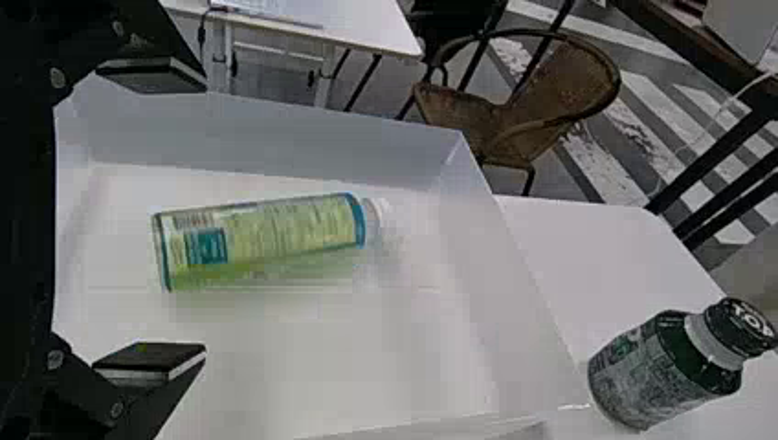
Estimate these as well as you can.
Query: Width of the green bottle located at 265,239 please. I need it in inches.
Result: About 2 in.
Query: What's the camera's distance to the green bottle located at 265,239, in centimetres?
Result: That's 27 cm.
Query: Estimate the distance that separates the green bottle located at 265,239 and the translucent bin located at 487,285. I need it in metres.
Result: I get 0.18 m.
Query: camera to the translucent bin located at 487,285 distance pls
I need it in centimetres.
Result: Around 33 cm.
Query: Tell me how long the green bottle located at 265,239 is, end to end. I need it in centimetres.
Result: My estimate is 16 cm.
